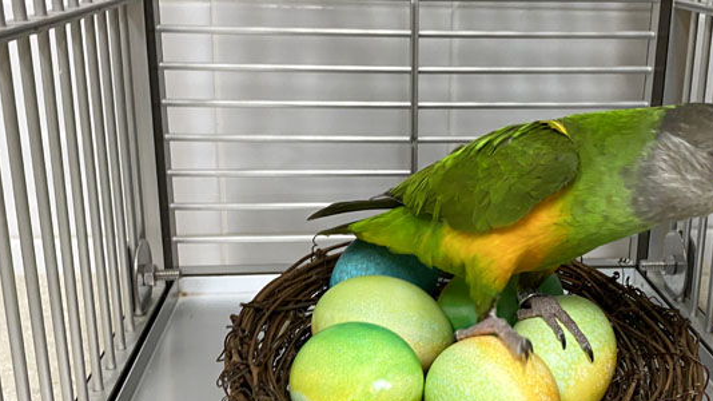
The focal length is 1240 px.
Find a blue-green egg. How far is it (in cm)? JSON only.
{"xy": [382, 266], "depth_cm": 61.5}
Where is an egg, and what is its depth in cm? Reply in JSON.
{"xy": [387, 312], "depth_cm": 55.5}
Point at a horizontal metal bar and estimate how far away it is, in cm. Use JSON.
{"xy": [398, 32], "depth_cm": 67.8}
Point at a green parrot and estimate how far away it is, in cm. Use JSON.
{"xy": [570, 197], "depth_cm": 54.8}
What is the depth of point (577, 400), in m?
0.534
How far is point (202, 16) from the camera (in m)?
0.692
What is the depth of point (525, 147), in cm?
54.8
